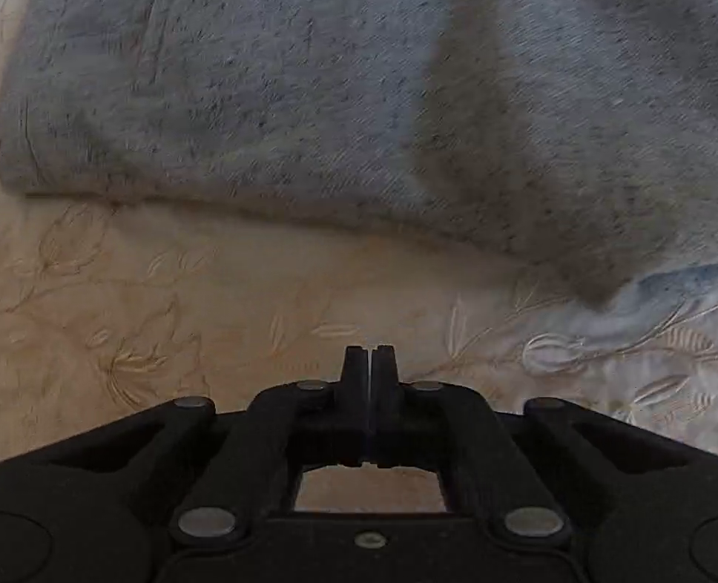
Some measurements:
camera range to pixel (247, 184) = 190 millimetres.
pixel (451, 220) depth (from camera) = 174 millimetres.
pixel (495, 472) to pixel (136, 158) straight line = 194 millimetres.
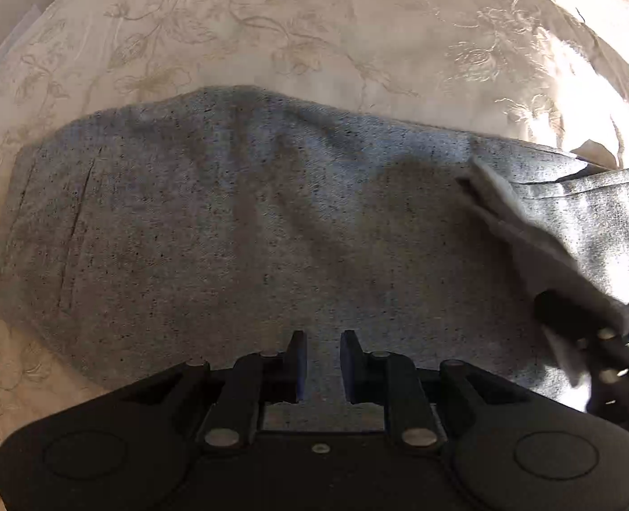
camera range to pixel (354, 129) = 209 millimetres.
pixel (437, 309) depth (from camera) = 185 millimetres.
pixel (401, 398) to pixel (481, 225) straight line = 160 millimetres.
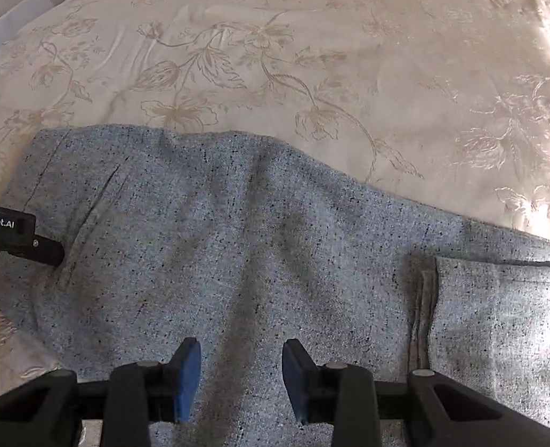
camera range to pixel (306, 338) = 237 millimetres.
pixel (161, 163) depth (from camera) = 309 millimetres.
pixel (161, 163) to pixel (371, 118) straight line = 192 millimetres.
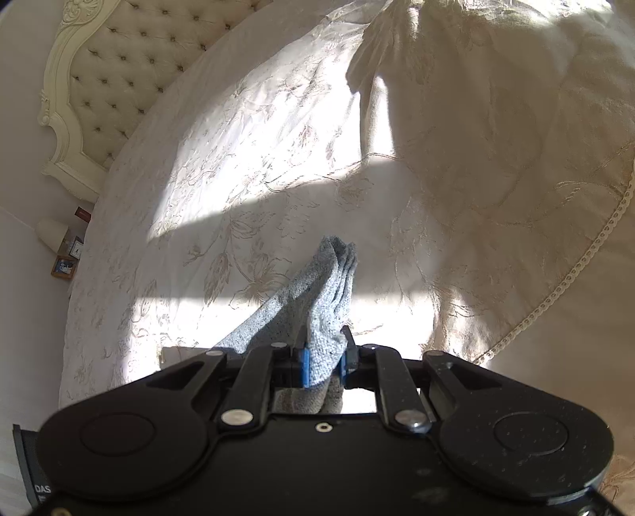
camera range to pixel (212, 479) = 38 millimetres.
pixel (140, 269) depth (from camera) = 497 millimetres.
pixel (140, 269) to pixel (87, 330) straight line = 357 millimetres.
